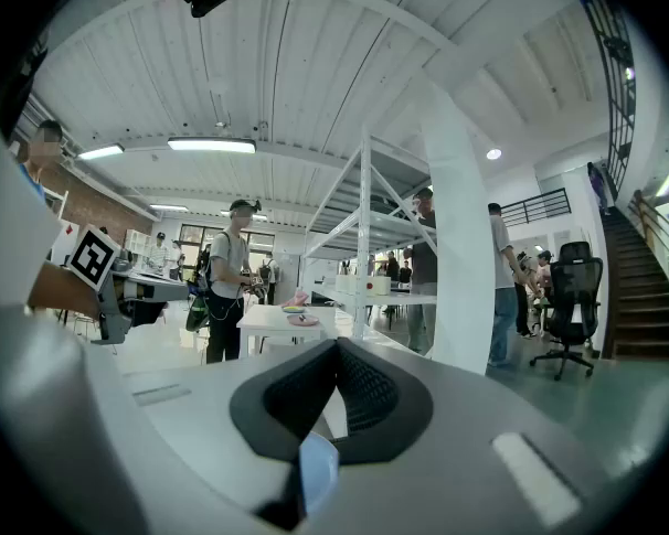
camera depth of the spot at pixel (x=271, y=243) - 463.7 centimeters
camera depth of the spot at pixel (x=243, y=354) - 99.1 centimeters
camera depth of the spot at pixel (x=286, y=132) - 172.6 centimeters
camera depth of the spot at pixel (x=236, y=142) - 141.5 centimeters
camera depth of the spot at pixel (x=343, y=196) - 142.4 centimeters
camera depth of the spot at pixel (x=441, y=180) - 77.6 centimeters
